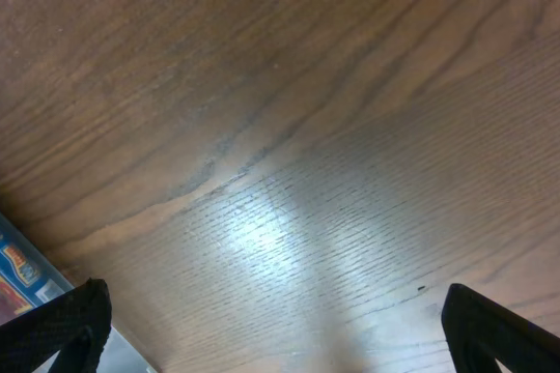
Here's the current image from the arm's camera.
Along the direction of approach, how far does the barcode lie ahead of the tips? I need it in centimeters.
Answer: 12.3
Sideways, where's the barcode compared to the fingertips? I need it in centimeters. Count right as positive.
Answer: -17.8
